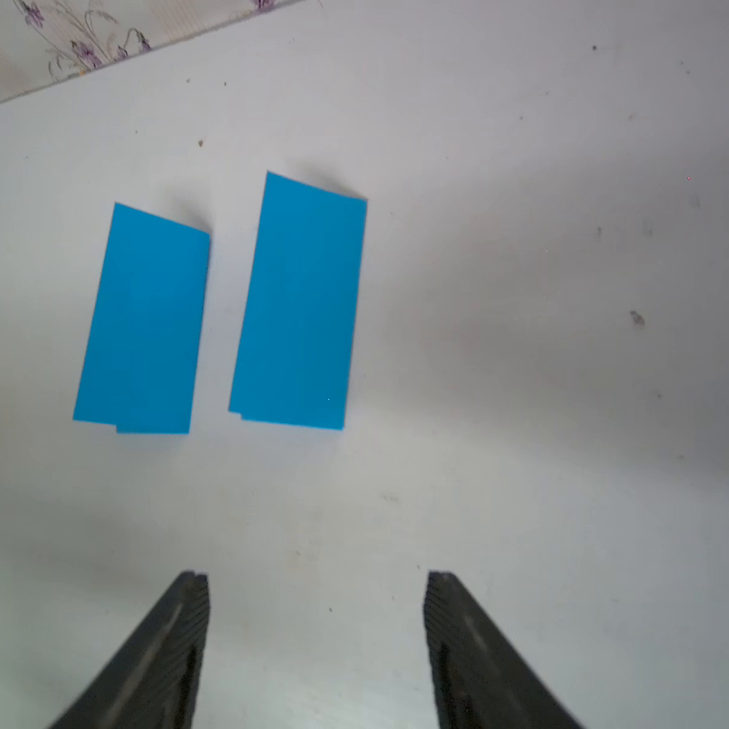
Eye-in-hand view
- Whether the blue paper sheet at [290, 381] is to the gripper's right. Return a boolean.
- false
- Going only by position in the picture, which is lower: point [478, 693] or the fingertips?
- point [478, 693]
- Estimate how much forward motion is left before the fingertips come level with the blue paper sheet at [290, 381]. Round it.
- 11 centimeters
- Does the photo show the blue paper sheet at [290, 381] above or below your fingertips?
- above
